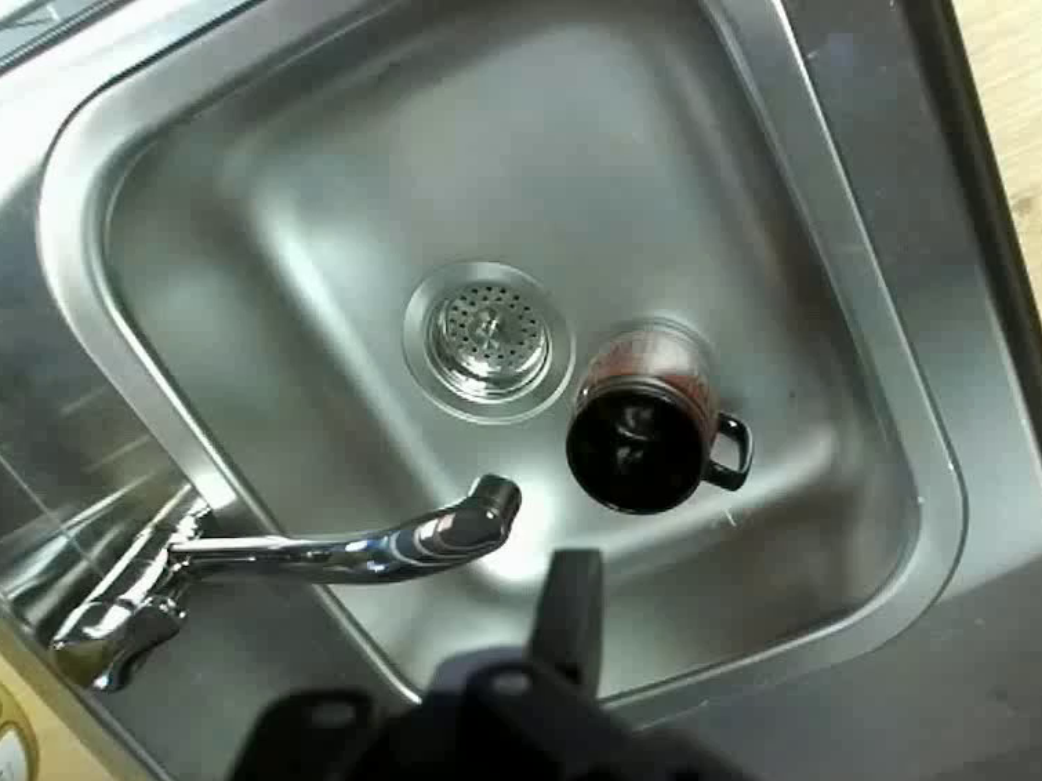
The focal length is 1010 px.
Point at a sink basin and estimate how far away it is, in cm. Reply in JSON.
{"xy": [552, 160], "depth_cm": 62.1}
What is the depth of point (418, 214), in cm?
63.8
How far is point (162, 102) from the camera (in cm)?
46.7
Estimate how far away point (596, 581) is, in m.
0.149
